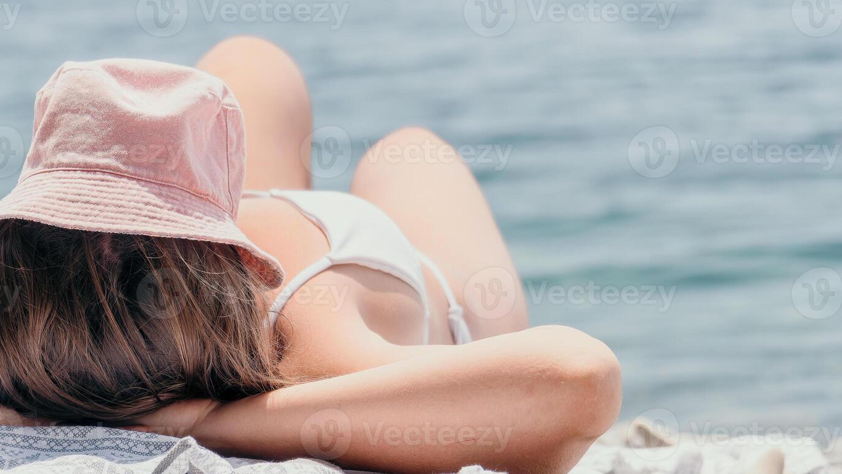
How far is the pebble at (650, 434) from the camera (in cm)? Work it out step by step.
Edge pixels: (625, 438), (676, 439)
True size ≈ 5.1 cm
Size in the image = √((676 - 625)² + (439 - 438)²) = 51 px
Focal length ≈ 4750 px
Distance from the camera = focal length · true size / size in the image = 4750 · 5.1 / 51 = 475.0 cm
